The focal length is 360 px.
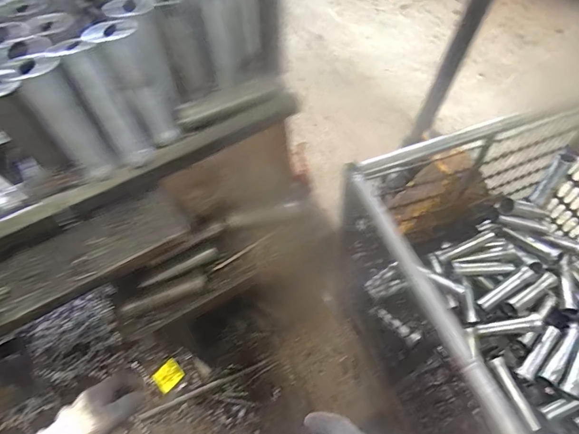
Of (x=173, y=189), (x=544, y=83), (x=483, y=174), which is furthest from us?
(x=544, y=83)

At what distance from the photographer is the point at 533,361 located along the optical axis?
101.5cm

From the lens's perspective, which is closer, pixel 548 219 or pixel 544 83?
pixel 548 219

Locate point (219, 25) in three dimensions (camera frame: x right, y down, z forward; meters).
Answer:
(-0.120, -0.327, 0.615)

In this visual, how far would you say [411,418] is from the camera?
998mm

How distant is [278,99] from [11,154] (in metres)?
0.477

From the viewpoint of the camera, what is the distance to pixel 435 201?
40.25 inches

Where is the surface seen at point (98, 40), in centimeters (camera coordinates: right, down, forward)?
(-24.3, -22.6, 45.8)

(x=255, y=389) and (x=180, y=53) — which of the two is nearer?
(x=180, y=53)

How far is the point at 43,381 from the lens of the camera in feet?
3.671

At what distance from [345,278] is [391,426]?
47.4cm

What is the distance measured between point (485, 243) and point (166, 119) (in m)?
1.032

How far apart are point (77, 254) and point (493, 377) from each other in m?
1.103

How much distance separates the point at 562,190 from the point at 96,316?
1.530 meters

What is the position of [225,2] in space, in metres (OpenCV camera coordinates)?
(-0.103, -0.343, 0.575)

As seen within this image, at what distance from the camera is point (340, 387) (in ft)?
3.931

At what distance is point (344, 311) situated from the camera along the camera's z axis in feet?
4.041

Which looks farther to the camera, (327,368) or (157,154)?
(327,368)

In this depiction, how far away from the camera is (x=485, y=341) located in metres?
1.106

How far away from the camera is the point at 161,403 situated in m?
1.158

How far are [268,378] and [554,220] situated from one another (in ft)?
3.494

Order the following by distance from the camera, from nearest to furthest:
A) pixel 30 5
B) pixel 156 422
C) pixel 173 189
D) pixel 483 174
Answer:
pixel 30 5 < pixel 173 189 < pixel 483 174 < pixel 156 422

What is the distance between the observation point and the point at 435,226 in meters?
1.152
